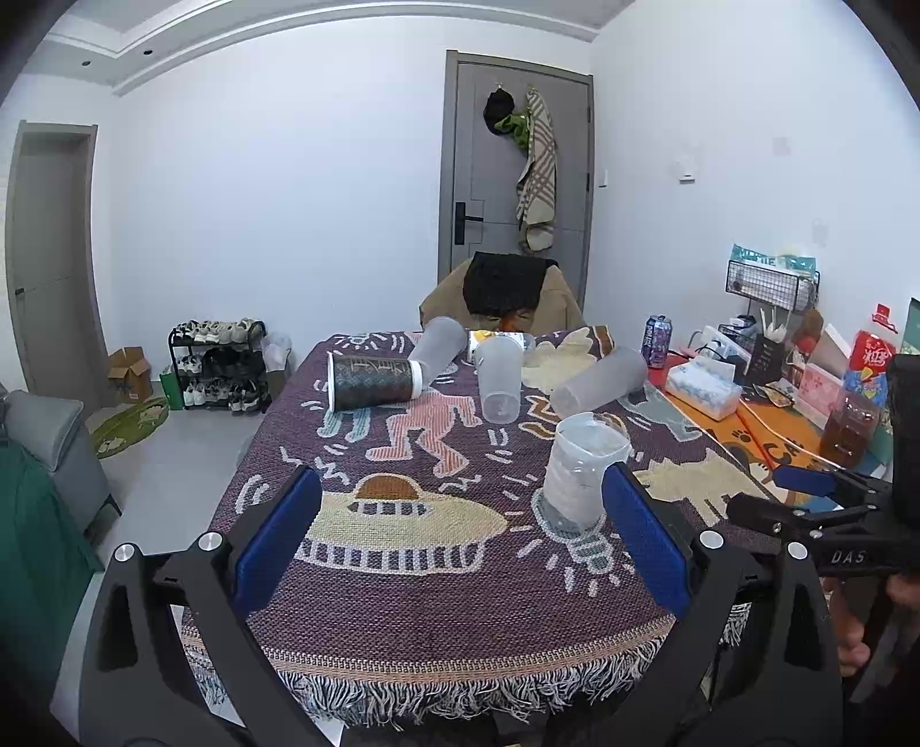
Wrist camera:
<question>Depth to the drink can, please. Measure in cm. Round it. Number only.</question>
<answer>71</answer>
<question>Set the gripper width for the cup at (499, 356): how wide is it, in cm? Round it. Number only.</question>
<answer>6</answer>
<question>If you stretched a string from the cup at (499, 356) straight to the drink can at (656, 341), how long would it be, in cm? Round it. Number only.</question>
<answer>40</answer>
